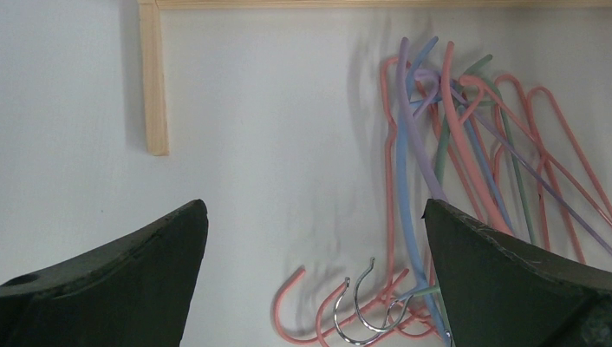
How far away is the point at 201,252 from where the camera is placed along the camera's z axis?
0.144 m

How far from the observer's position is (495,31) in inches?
15.34

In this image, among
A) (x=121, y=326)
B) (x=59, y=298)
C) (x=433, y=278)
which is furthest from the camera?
(x=433, y=278)

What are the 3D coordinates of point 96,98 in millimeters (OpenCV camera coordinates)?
(-175, -63, 315)

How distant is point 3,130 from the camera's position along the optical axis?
0.301m

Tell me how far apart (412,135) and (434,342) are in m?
0.191

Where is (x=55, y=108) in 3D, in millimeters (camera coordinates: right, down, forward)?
(-205, -53, 309)

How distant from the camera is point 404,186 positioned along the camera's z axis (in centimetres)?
34.9

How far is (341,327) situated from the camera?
0.324 metres

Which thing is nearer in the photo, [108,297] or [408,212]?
[108,297]

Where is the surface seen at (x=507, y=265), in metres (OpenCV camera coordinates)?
(0.046, 0.021, 0.083)

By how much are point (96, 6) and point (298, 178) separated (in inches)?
9.10

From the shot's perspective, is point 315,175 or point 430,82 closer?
point 315,175

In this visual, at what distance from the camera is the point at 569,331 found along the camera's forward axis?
0.063 m

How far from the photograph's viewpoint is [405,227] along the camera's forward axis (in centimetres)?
34.6

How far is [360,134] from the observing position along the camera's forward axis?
350mm

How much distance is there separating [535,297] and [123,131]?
1.047ft

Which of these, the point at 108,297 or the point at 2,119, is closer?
the point at 108,297

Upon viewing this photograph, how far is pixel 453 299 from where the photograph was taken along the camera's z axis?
117mm

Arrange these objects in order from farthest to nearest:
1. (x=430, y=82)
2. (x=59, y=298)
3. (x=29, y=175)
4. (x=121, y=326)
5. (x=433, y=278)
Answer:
(x=430, y=82) → (x=433, y=278) → (x=29, y=175) → (x=121, y=326) → (x=59, y=298)

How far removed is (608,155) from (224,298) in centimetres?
42.8

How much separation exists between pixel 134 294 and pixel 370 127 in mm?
289

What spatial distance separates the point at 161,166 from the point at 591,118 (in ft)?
1.475
